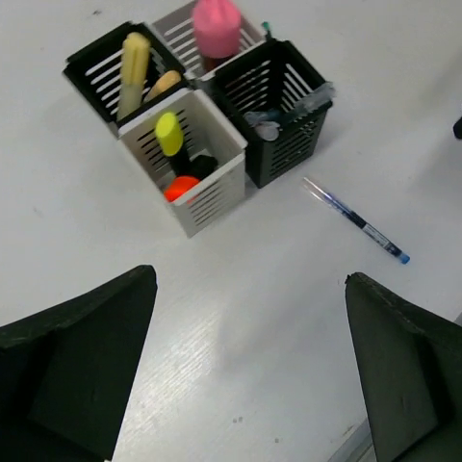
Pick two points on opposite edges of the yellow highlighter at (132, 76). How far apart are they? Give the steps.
Physical span ~ 2.3 cm
Opposite edges: (120, 75), (144, 78)
Span in pixels = sqrt((144 - 120)**2 + (78 - 75)**2) = 24 px
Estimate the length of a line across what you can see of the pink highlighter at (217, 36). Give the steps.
Physical span ~ 4.0 cm
Opposite edges: (194, 36), (240, 36)
Span in pixels = 240 - 194 = 46 px
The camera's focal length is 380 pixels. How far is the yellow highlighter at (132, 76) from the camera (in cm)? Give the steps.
Depth = focal length * physical span / span in pixels = 380 * 2.3 / 24 = 36.4 cm
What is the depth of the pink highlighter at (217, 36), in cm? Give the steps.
Depth = focal length * physical span / span in pixels = 380 * 4.0 / 46 = 33.0 cm
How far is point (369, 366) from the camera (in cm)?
11.5
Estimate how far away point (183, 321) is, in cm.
37.5
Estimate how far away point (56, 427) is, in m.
0.081
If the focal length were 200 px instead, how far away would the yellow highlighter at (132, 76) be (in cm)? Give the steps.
Depth = focal length * physical span / span in pixels = 200 * 2.3 / 24 = 19.2 cm
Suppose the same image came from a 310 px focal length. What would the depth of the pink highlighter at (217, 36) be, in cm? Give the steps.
Depth = focal length * physical span / span in pixels = 310 * 4.0 / 46 = 27.0 cm
